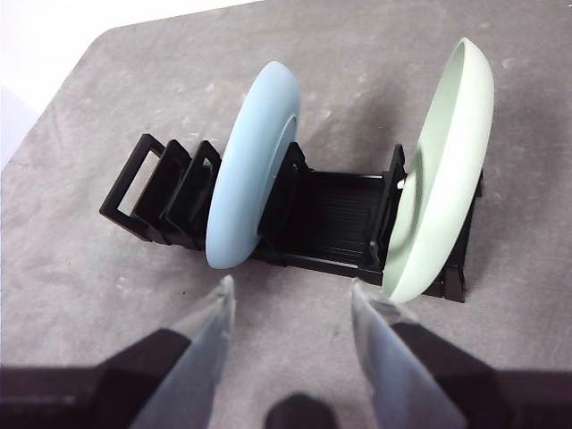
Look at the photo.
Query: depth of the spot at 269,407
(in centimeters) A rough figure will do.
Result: Approximately 37 cm
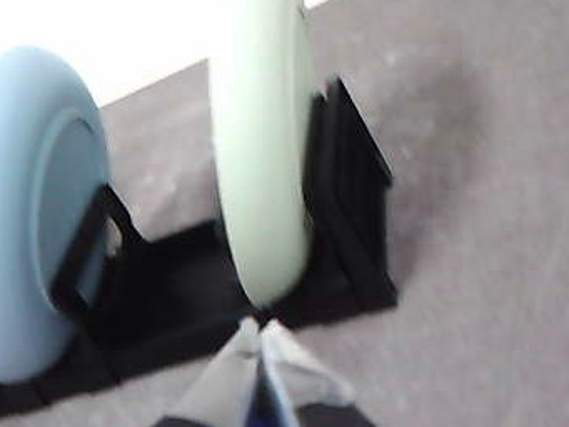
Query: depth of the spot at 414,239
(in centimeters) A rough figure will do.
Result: Approximately 43 cm
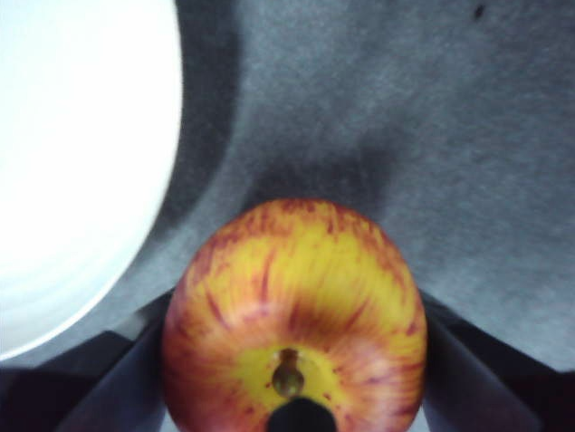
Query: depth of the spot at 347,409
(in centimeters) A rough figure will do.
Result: Approximately 9 cm
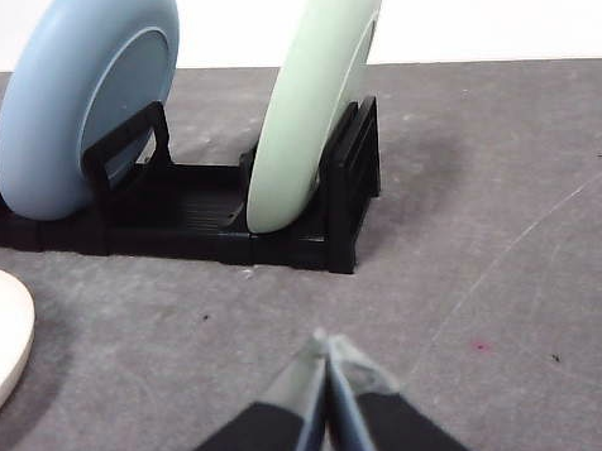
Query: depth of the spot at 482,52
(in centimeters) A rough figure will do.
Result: Approximately 72 cm
